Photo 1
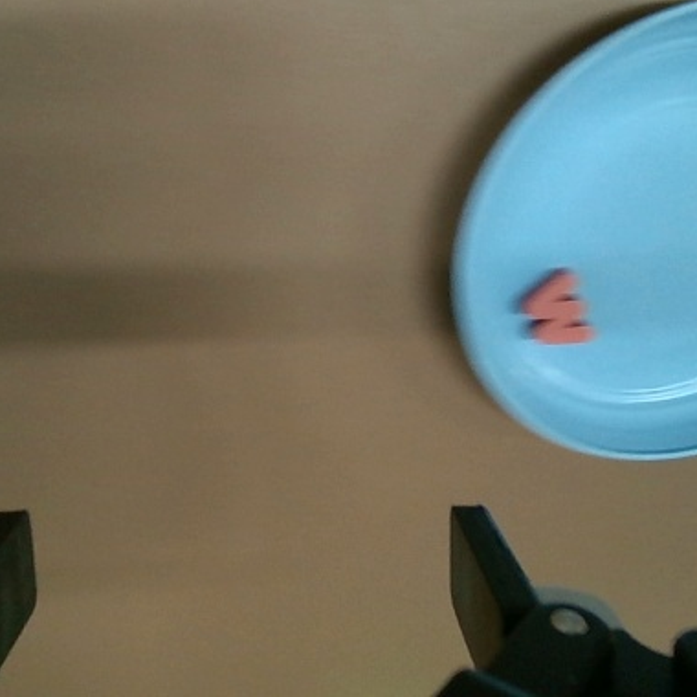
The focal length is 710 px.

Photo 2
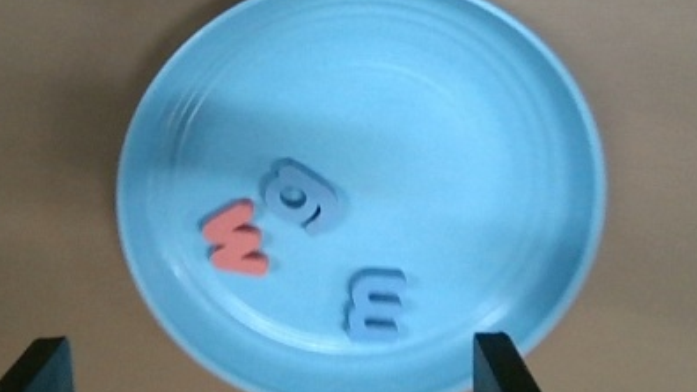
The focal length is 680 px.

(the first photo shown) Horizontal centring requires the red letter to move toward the left.
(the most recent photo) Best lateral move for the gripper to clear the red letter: right.
